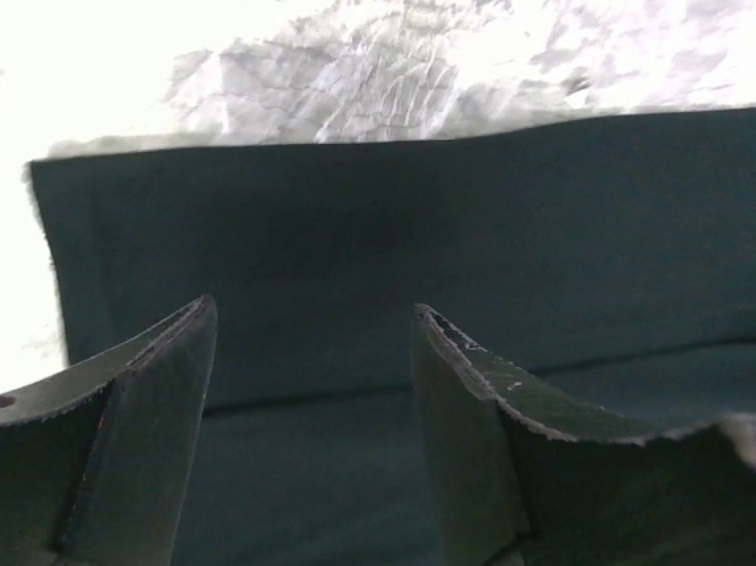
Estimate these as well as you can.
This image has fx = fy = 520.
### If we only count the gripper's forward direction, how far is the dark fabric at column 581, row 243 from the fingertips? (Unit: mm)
73 mm.

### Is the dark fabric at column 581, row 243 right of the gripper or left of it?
Right.

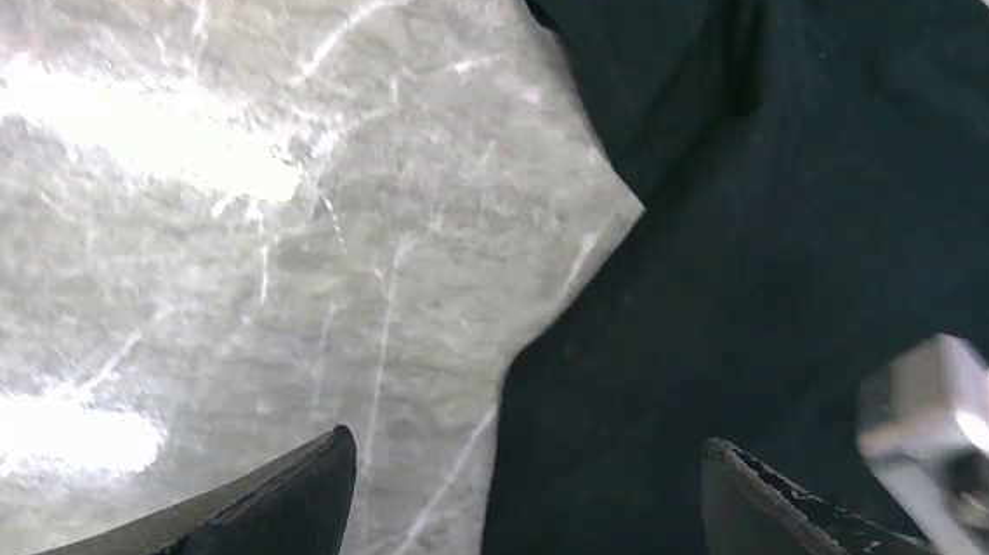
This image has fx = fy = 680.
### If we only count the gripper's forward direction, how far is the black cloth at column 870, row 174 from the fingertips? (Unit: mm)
231 mm.

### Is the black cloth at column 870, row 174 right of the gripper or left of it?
Right.

